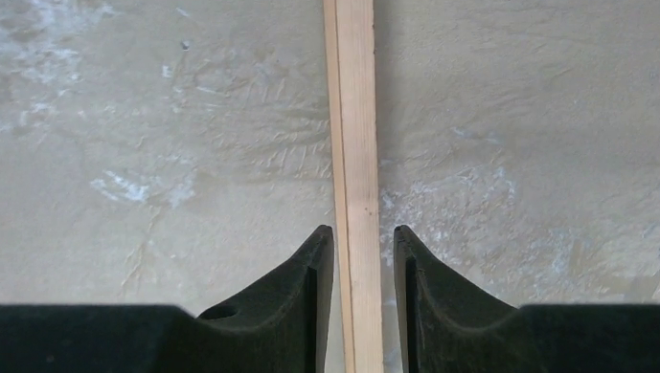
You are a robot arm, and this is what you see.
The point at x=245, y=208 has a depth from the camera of 8.1 inches.
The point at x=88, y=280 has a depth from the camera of 8.4 inches.
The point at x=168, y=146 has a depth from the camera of 7.7 inches.
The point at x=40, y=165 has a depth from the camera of 7.7 inches.
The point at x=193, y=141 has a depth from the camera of 7.7 inches.
